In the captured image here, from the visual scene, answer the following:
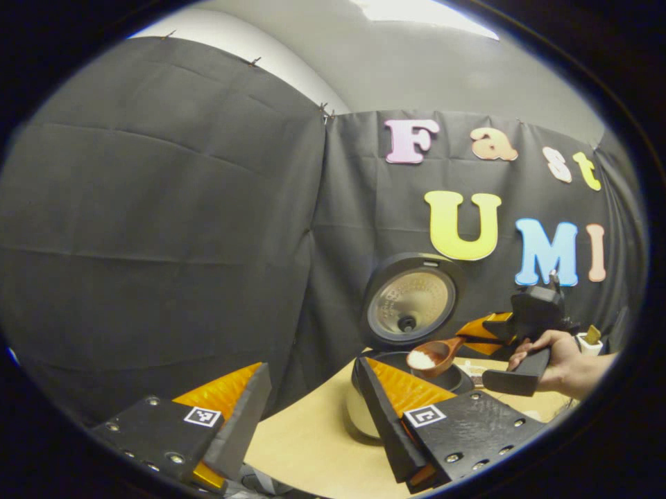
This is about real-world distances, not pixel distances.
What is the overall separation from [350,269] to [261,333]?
0.520 m

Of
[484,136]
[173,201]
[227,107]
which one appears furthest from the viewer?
[484,136]

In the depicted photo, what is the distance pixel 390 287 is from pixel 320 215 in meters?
0.754

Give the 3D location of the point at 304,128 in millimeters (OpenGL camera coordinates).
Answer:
(-149, 801, -1107)

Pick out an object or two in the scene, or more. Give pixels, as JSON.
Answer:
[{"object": "white holder", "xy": [589, 341]}, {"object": "wooden spoon", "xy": [434, 355]}, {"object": "rice cooker", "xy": [365, 409]}]

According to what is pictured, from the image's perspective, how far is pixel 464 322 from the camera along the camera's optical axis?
810 millimetres

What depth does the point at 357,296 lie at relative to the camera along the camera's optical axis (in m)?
1.013

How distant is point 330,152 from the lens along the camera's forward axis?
1.223m

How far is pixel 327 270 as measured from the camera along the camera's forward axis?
107.5cm

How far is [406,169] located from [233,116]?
87.3cm

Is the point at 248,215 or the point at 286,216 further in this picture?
the point at 286,216

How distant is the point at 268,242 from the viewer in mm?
894

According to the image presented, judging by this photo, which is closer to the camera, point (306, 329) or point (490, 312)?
point (490, 312)

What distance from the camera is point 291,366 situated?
1013mm

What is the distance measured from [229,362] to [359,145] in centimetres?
140.8

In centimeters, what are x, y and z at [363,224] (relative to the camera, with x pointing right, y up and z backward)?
(15.2, 14.0, -107.0)

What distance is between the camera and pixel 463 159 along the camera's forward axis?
3.033ft

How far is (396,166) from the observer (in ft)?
3.507
